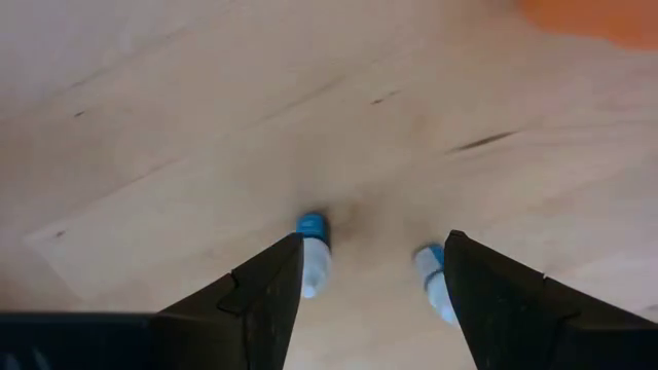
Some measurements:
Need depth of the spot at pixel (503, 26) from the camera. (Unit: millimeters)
134
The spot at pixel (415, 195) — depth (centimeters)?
16.2
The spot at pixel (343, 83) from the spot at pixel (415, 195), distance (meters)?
0.063
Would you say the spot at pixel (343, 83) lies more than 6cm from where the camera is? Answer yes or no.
yes
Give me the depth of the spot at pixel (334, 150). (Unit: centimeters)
15.3
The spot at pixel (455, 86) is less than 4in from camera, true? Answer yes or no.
no
